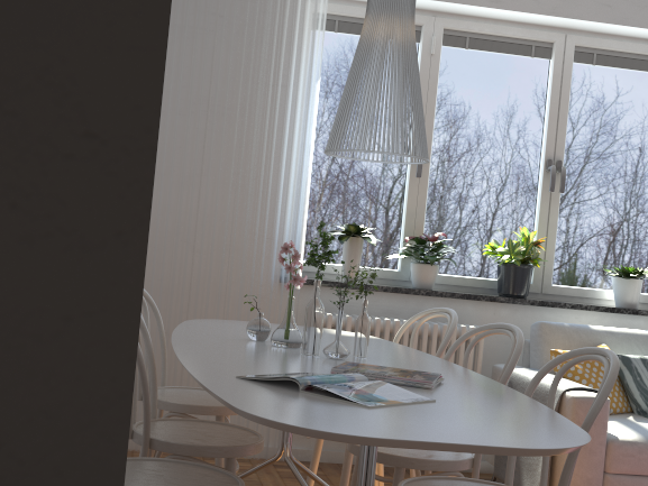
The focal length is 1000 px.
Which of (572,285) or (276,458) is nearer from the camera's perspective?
(276,458)

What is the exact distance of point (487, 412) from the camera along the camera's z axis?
230 centimetres

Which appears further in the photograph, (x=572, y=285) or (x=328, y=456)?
(x=572, y=285)

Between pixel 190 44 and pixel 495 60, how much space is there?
1.75 m

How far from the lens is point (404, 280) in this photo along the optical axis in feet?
17.9

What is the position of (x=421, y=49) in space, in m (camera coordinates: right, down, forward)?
(0.53, -1.05, 5.46)

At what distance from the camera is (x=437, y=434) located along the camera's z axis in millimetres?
1938

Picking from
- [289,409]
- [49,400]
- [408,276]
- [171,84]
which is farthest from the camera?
[408,276]

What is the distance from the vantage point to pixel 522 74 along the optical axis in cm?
561

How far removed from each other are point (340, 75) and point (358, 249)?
0.97m

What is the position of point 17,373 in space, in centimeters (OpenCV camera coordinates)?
(-10, 4, 32)

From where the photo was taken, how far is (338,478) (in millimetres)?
4828

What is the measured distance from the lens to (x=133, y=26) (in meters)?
0.33

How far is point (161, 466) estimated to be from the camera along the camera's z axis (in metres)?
2.53

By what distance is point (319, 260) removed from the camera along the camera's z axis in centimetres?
305

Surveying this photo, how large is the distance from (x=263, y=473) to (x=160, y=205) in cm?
140

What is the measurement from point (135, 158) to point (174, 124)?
469 cm

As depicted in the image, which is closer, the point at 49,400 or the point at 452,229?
the point at 49,400

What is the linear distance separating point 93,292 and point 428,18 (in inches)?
210

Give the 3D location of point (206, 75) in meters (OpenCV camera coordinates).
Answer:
(-0.59, -0.83, 4.93)

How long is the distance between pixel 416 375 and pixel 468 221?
2.98 metres

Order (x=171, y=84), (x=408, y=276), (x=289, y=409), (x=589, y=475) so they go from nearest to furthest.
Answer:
(x=289, y=409) < (x=589, y=475) < (x=171, y=84) < (x=408, y=276)

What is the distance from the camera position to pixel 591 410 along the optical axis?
242 cm
